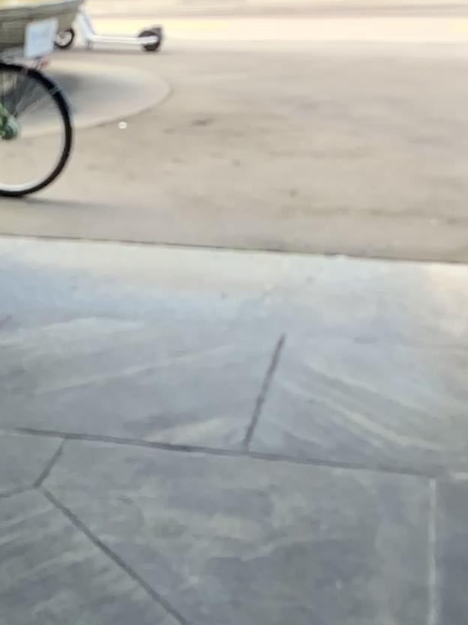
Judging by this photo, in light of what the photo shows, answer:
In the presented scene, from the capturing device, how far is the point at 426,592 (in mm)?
2656

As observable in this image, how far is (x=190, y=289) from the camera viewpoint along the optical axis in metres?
4.58

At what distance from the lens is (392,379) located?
148 inches

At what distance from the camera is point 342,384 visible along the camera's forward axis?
3.71 metres

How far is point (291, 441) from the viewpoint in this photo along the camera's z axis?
11.0 feet

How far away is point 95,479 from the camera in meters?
3.09
